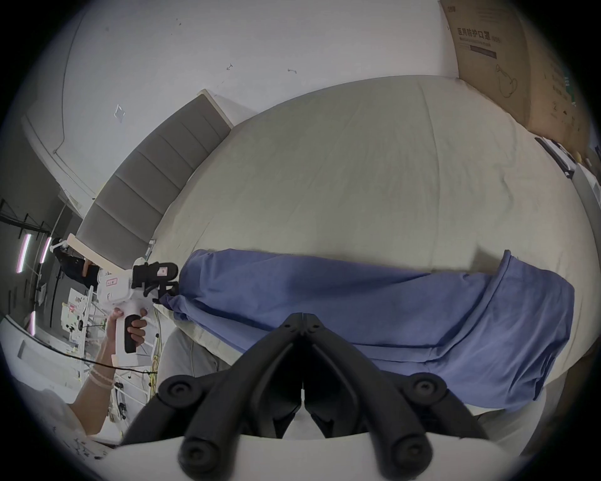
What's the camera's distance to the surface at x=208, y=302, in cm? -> 26.8cm
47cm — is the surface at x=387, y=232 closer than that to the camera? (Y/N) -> Y
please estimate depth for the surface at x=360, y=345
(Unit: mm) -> 156mm
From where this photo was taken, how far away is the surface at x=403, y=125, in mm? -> 312mm
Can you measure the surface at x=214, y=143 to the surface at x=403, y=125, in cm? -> 106.7cm
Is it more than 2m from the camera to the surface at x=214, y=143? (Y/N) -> N
